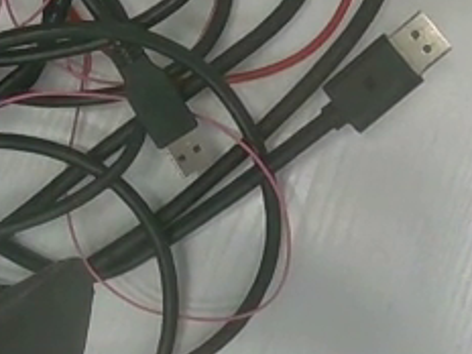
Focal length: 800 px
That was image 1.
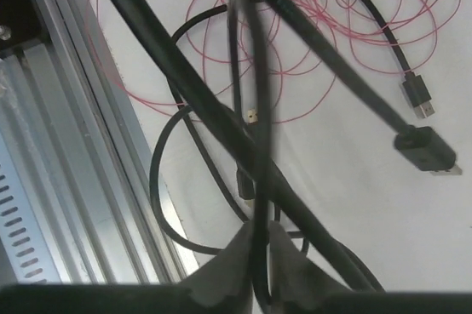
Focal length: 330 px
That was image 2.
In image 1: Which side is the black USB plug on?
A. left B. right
B
